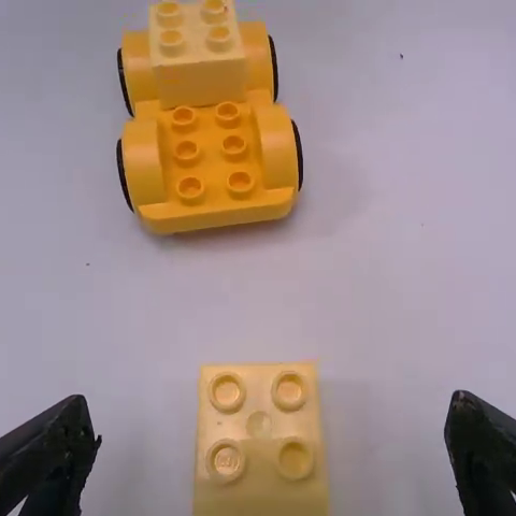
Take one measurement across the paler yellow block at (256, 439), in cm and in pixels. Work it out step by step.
Actual size ≈ 3.0 cm
Edges: (197, 439), (323, 439)
Size in the image = 323 - 197 = 126 px
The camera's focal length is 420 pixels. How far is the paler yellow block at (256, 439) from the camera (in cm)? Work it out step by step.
Depth = focal length × actual size / size in the image = 420 × 3.0 / 126 = 10.0 cm
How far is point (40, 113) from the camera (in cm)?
18.1
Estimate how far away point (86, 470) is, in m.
0.09
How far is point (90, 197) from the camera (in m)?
0.16
